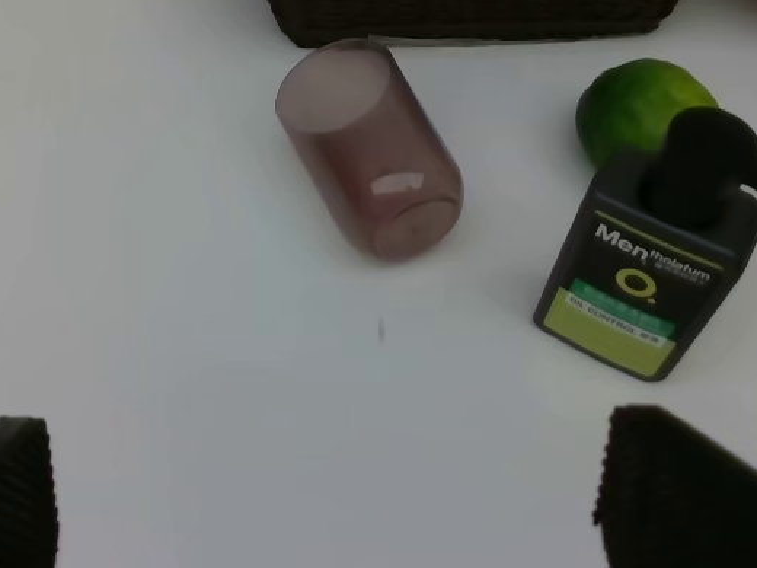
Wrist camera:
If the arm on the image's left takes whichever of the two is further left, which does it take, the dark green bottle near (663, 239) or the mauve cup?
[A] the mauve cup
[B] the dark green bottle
A
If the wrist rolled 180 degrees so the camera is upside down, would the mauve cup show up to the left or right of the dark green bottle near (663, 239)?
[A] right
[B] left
A
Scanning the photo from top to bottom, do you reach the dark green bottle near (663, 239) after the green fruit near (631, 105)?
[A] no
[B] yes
B
